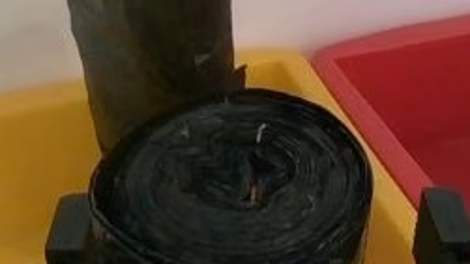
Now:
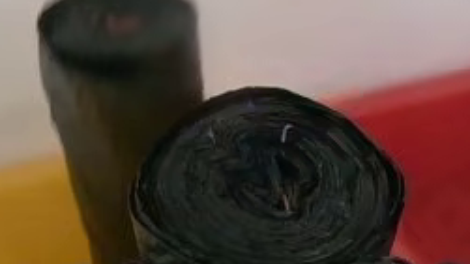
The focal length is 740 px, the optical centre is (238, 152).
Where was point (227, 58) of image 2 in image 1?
out of view
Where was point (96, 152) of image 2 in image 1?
[120, 62]
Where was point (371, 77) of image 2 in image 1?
[394, 11]
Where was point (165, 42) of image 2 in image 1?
out of view
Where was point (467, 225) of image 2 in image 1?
out of view
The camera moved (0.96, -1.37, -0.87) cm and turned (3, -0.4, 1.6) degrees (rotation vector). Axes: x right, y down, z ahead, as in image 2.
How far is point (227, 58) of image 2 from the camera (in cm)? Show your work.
Match in image 1: out of view, so can't triangulate
Depth by eye ≈ 31.4 cm
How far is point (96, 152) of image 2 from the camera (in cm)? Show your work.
Match in image 1: (120, 62)
Lens distortion: small
Without the rotation = (120, 62) rotated by (-3, 0.4, -1.6) degrees = (124, 104)
Parallax in y = 104 − 152 = -48 px
Pixels from centre = 104 − 152 = -48 px
Depth = (focal length × move down − pixels from centre × move ahead) / parallax = (740 × (-1.37) − (-48) × (-0.87)) / (-48) = (-1013.8 − 41.76) / (-48) = -1055.56 / (-48) = 22.0 cm
